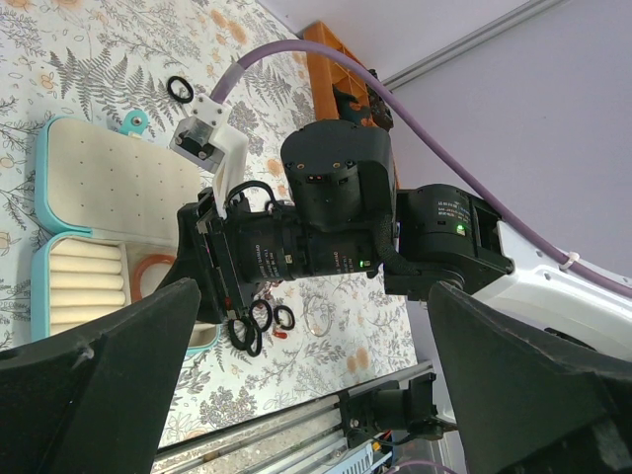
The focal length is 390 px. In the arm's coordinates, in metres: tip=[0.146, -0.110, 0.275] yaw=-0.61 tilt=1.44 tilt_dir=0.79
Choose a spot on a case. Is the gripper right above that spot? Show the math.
Case: pixel (113, 190)
Spot straight below the gripper: (39, 364)
Offset right in the image ≈ 0.006 m
Offset up in the image ≈ 0.154 m
Image right, in the arm's axes = (cos(yaw), sin(yaw)) = (cos(-0.61), sin(-0.61)) = (0.820, -0.573)
Image up, in the arm's axes = (-sin(yaw), cos(yaw)) = (0.573, 0.820)
Move = offset right × image right + offset up × image up = 0.006 × (0.820, -0.573) + 0.154 × (0.573, 0.820) = (0.093, 0.123) m
Goal = tip + move = (0.146, -0.110) + (0.093, 0.123) = (0.239, 0.013) m
Distance to move = √(0.093² + 0.123²) = 0.154 m
Lined up (within 0.02 m)? 0.154 ≥ 0.02, so no
